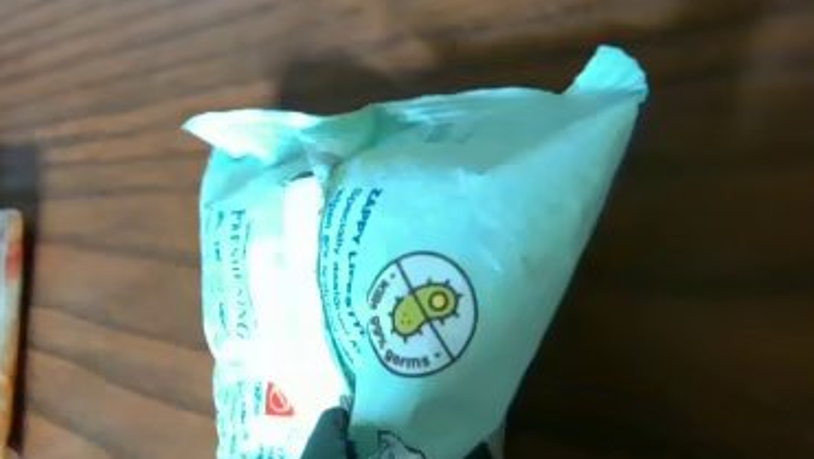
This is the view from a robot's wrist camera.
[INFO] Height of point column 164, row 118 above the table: 0.0 centimeters
